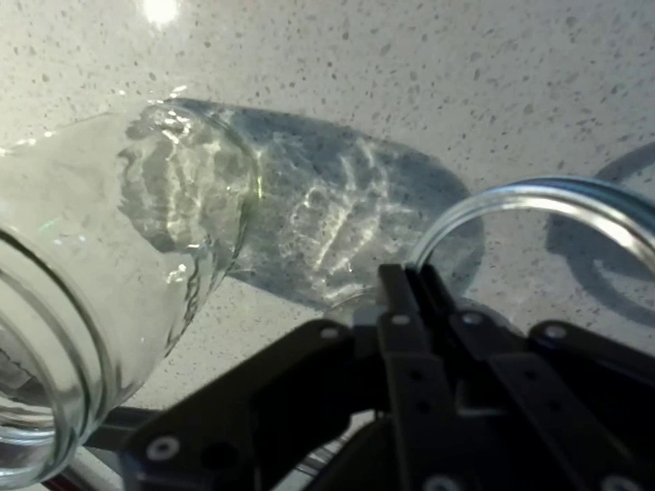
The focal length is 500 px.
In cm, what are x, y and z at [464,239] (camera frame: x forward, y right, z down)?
(26.8, 7.3, -0.3)

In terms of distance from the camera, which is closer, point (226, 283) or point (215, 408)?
point (215, 408)

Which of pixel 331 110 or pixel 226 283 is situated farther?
pixel 226 283

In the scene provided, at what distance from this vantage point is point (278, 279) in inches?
11.89

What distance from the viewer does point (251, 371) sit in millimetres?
105

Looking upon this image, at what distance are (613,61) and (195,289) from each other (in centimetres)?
20.1

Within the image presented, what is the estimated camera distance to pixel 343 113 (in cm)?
24.8

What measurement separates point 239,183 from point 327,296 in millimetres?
86

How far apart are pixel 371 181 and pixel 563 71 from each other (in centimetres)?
10.0

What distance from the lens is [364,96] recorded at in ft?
0.798

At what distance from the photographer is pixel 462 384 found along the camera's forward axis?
0.117 metres

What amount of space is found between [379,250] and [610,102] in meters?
0.130

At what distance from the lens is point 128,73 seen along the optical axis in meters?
0.257

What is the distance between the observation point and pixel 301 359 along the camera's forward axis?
10.9 cm

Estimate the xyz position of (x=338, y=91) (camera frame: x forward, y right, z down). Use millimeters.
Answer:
(244, 5, -75)

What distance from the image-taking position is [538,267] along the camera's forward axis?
10.53 inches

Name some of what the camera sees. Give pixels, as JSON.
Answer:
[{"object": "metal ring", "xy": [641, 226]}]

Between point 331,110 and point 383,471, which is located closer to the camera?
point 383,471
